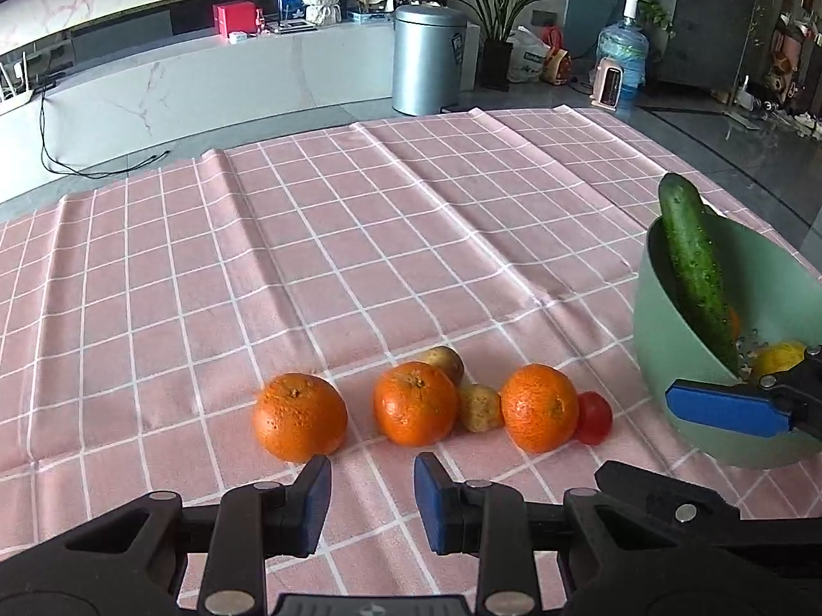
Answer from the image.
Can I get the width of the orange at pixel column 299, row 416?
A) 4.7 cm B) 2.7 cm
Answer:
A
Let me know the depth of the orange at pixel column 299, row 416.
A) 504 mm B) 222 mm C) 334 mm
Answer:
B
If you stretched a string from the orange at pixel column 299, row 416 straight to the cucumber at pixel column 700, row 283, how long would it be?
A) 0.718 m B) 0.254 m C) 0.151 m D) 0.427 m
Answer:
B
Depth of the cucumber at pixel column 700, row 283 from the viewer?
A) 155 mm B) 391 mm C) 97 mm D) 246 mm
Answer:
D
